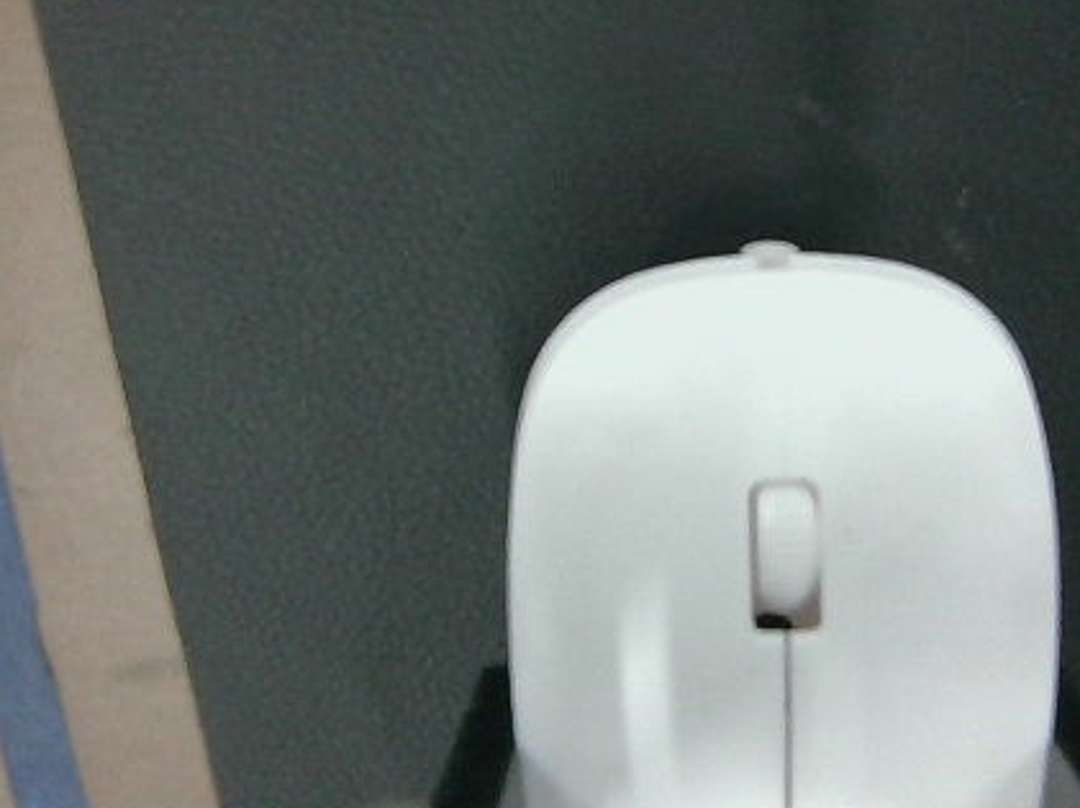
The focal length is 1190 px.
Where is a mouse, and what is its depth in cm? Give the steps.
Location: (786, 504)
Opposite edges: (508, 569), (1054, 589)
Size in the image = sqrt((1054 - 508)^2 + (589 - 569)^2) = 546 px
True size: about 5.8 cm
Distance = focal length * true size / size in the image = 1190 * 5.8 / 546 = 12.6 cm
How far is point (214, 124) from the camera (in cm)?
13.5
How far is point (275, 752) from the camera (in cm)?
16.3
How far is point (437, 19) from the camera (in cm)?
13.1
